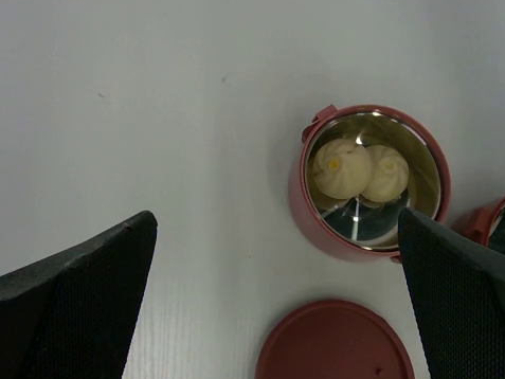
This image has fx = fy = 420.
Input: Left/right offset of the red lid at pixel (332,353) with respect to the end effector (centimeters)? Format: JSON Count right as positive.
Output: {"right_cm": 5.4}
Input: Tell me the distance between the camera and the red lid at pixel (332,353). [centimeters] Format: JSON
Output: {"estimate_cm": 38.1}
